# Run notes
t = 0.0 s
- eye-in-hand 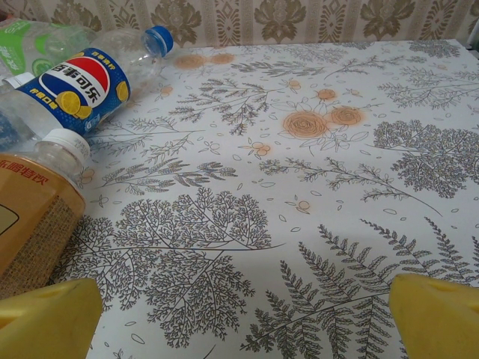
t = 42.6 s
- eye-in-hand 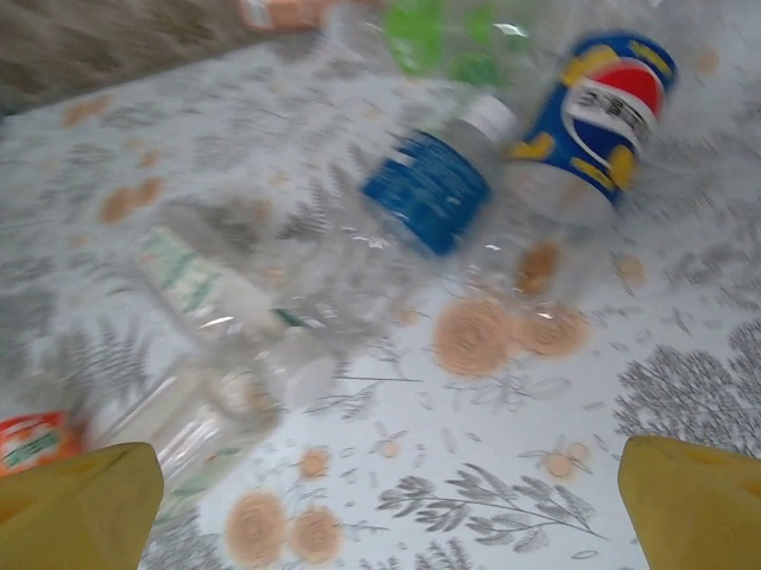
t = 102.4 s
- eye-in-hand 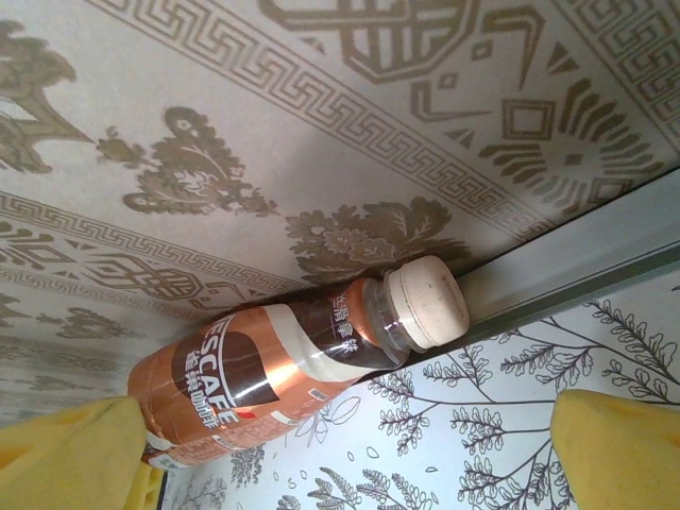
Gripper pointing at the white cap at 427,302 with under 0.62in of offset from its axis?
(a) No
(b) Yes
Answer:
a
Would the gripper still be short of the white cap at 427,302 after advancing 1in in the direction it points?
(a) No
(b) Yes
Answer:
b
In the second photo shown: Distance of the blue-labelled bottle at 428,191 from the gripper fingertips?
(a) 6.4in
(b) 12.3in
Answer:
a
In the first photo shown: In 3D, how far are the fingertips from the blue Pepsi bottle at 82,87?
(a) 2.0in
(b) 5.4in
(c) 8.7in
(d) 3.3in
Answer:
c
